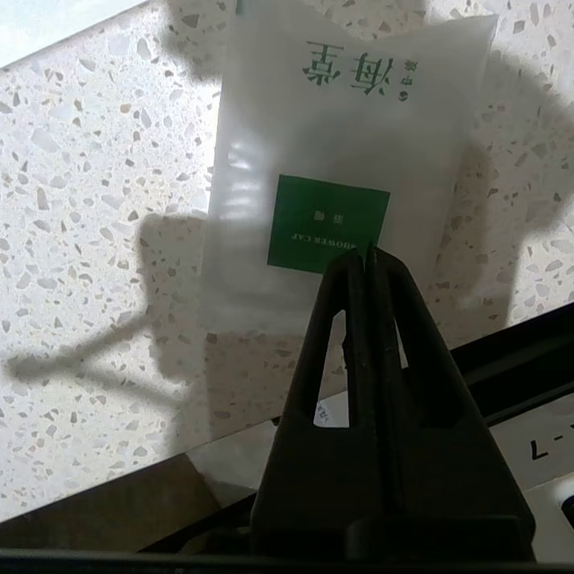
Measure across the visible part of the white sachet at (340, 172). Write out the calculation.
True span ≈ 6.4 cm
Edges: (214, 157), (453, 186)
Span in pixels = √((453 - 214)² + (186 - 157)²) = 241 px
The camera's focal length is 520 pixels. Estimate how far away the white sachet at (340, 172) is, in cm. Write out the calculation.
Distance from the camera = focal length × true span / span in pixels = 520 × 6.4 / 241 = 13.8 cm
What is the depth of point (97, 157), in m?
0.139
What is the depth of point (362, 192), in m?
0.135
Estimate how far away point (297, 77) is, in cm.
12.0
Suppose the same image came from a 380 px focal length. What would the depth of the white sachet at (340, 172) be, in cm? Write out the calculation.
Distance from the camera = focal length × true span / span in pixels = 380 × 6.4 / 241 = 10.1 cm
